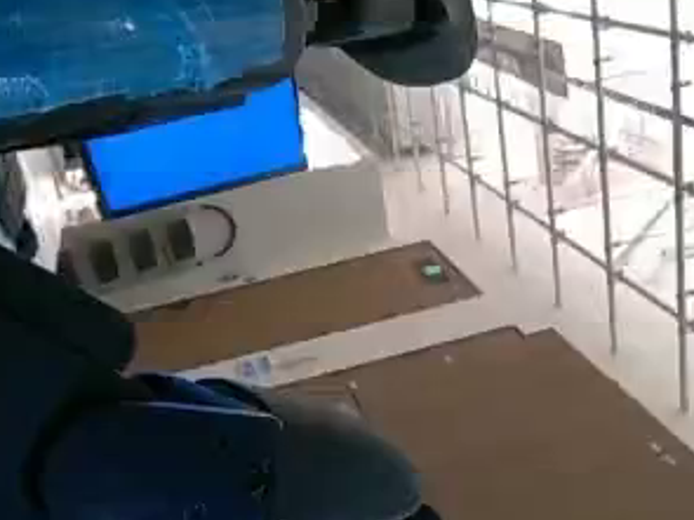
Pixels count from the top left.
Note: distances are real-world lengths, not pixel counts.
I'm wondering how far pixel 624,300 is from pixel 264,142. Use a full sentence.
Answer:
A straight line from pixel 264,142 to pixel 624,300 would be 9.6 feet long.
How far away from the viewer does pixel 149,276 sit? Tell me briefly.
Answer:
In camera coordinates, pixel 149,276 has a depth of 15.3 feet.
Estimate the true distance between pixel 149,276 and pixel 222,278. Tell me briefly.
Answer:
The distance of pixel 149,276 from pixel 222,278 is about 1.2 feet.
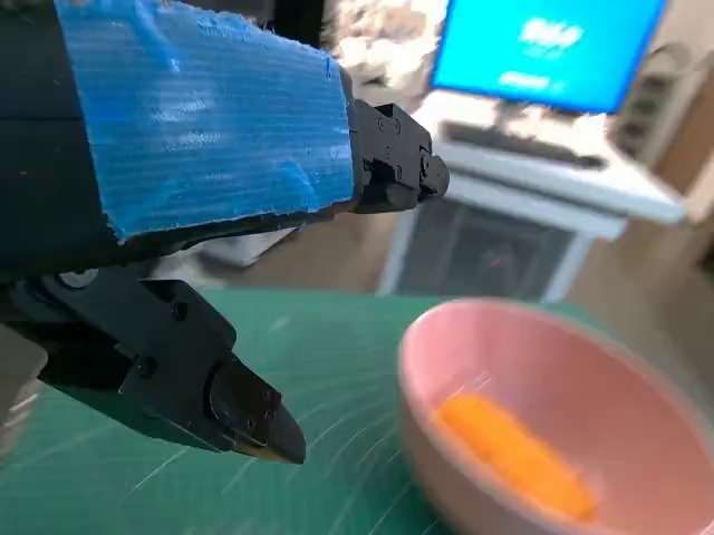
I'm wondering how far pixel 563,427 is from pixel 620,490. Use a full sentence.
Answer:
A straight line from pixel 620,490 to pixel 563,427 would be 0.2 feet long.
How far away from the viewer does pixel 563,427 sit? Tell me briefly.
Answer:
In camera coordinates, pixel 563,427 has a depth of 1.1 feet.
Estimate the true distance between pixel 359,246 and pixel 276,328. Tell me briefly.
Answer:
The distance of pixel 359,246 from pixel 276,328 is about 5.2 feet.
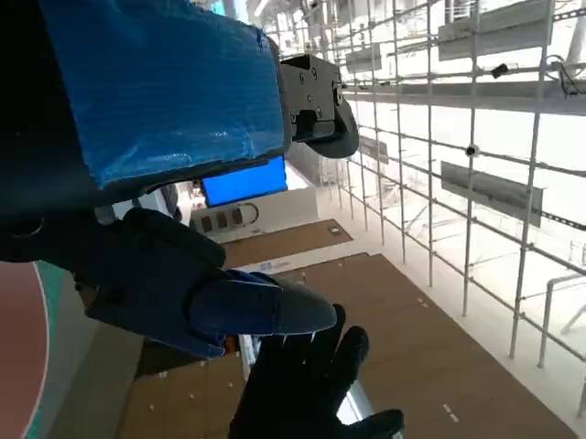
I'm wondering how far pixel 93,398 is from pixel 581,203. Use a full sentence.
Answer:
A straight line from pixel 581,203 to pixel 93,398 would be 10.9 feet long.
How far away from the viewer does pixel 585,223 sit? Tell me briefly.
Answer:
In camera coordinates, pixel 585,223 has a depth of 7.8 feet.
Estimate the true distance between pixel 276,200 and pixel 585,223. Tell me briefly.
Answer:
The distance of pixel 276,200 from pixel 585,223 is about 10.7 feet.
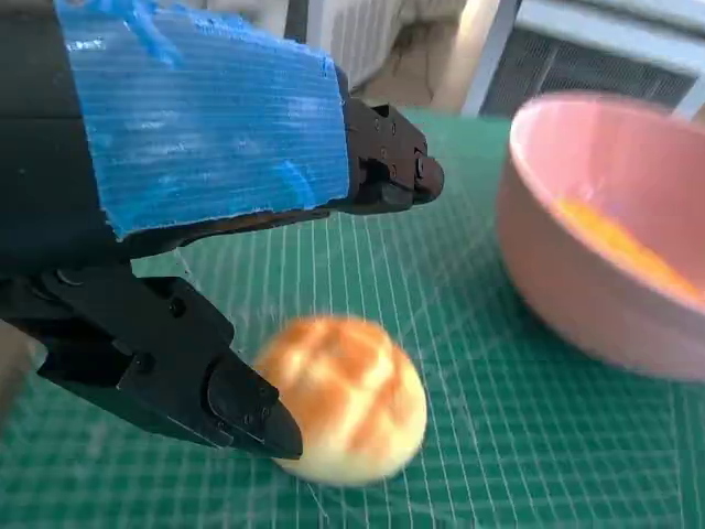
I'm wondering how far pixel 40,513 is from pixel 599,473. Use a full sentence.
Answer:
A straight line from pixel 599,473 to pixel 40,513 would be 0.8 feet long.
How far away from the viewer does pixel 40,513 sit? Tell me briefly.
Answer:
In camera coordinates, pixel 40,513 has a depth of 0.5 feet.
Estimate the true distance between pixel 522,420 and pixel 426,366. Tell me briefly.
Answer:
The distance of pixel 522,420 from pixel 426,366 is about 0.2 feet.
